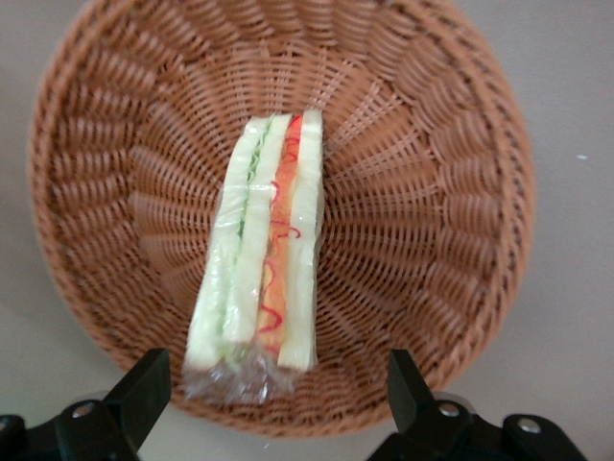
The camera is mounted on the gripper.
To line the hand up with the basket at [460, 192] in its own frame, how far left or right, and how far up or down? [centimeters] Shift 10.1 cm to the right and 6.7 cm up.
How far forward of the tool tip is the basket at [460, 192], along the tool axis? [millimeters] Still 68 mm.
